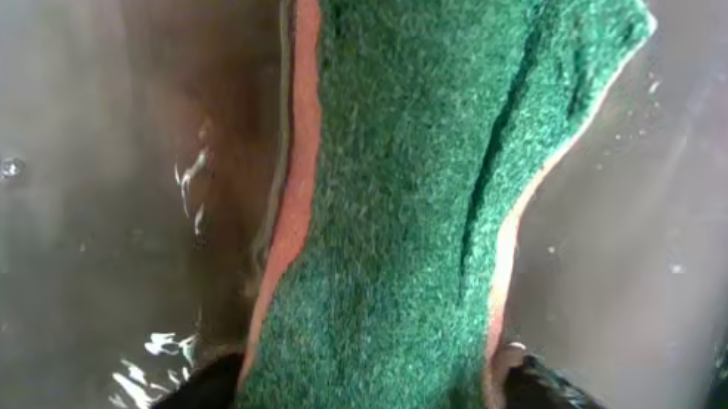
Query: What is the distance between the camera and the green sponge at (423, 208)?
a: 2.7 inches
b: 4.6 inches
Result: a
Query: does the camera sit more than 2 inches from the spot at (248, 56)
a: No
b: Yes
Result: b
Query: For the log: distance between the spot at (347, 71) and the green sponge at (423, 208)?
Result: 0.9 inches
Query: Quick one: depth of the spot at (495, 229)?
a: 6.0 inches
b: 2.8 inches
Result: b
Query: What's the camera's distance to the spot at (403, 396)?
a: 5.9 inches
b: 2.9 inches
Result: b
